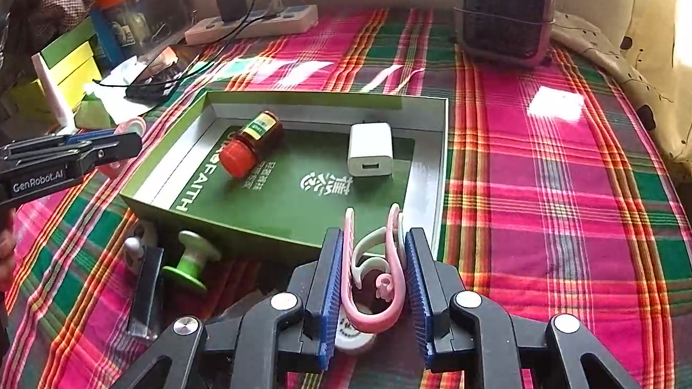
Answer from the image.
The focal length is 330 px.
Where along the depth axis is the bottle at pixel <260, 137>, counting from the camera in centimetres? Answer in a sentence.
In camera coordinates, the bottle at pixel <260, 137> has a depth of 25.1 centimeters.
I'm wondering whether the bottle at pixel <260, 137> is less wide than 1.5 centimeters. Return a boolean.
False
Estimate how far the bottle at pixel <260, 137> lies from the green spool at pixel <201, 251> in the physical scene. Give it in centimetres. Answer in a sentence.
The direct distance between the green spool at pixel <201, 251> and the bottle at pixel <260, 137> works out to 10.5 centimeters.
